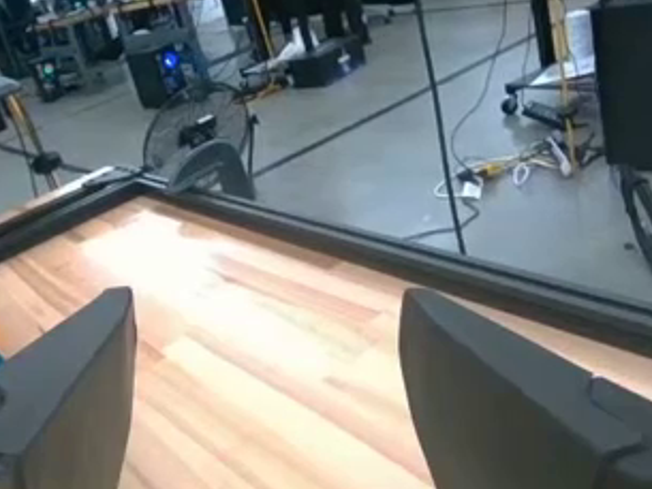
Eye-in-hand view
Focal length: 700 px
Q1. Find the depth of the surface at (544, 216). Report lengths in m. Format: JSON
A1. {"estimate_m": 2.20}

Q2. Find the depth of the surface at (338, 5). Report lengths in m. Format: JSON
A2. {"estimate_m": 4.37}

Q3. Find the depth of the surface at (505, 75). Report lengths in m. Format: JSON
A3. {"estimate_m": 3.52}

